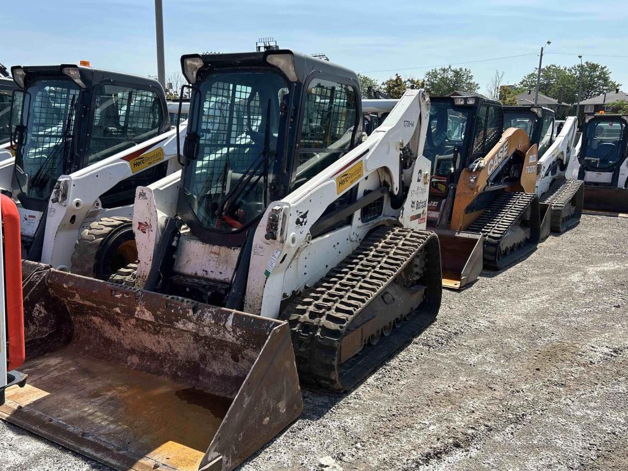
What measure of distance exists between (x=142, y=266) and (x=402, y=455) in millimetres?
2444

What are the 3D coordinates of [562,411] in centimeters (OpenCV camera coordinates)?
(173, 122, 422)

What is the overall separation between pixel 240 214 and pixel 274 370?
4.88 feet

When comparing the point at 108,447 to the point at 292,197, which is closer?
the point at 108,447

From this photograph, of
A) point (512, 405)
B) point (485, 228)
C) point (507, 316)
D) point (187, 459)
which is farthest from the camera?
point (485, 228)

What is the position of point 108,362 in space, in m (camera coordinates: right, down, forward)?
(-1.57, 0.97, 4.59)

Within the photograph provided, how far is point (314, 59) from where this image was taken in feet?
15.2

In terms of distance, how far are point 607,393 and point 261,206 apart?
2.93 meters

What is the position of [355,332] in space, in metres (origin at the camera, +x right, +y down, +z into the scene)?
(0.31, 0.73, 4.51)

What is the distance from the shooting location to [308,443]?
371 cm

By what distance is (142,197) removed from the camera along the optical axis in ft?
15.7

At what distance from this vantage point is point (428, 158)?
912cm

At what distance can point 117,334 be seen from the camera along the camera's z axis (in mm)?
4578

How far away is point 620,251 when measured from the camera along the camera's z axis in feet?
31.1

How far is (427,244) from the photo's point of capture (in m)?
5.87

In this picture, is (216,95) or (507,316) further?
(507,316)

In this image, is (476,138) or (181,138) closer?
(181,138)

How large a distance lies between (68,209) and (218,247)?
87.5 inches

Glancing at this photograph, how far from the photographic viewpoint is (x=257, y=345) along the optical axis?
381cm

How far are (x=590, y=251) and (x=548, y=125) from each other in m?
4.85

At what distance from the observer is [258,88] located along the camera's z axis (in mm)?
4654

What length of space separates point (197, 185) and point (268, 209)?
3.08ft

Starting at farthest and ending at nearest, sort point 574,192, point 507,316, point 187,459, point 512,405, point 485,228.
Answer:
point 574,192
point 485,228
point 507,316
point 512,405
point 187,459
